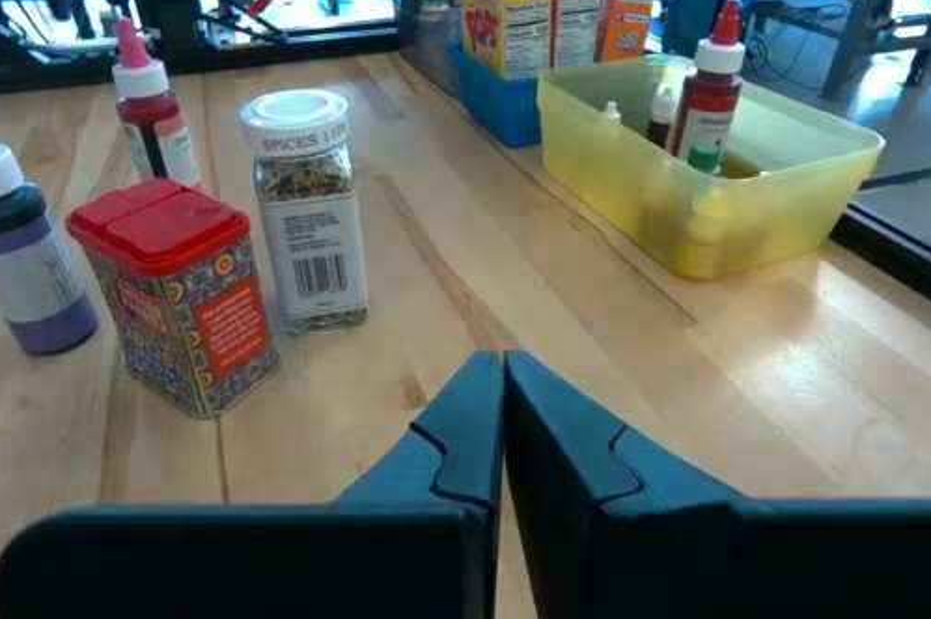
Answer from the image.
If the robot picked up the spice jar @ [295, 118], which horizontal direction would it need to carry it to reach the yellow plastic tray @ [717, 226]? Answer: right
the spot where the yellow plastic tray @ [717, 226] is: what camera-relative move (left/right, up/down, forward/back) gets the red-lidded paprika tin @ [157, 233] there? Give it in mm. Answer: right by 245 millimeters; up by 11 millimeters; forward by 89 millimeters
To get to the yellow plastic tray @ [717, 226], does the spice jar need to travel up or down in the frame? Answer: down
Suppose the fingers open to 60 millimeters. Is the spice jar too wide to slip between them? Answer: no
